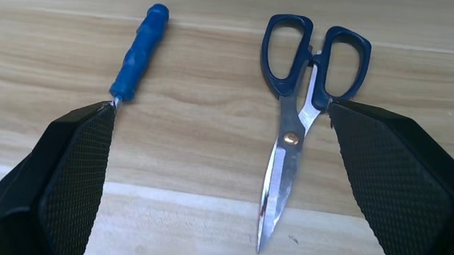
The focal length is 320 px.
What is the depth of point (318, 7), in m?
0.305
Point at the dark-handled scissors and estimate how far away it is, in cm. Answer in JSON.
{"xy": [291, 120], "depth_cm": 23.3}
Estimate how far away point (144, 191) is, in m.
0.219
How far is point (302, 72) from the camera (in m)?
0.256
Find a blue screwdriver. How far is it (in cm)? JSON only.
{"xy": [139, 52], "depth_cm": 25.6}
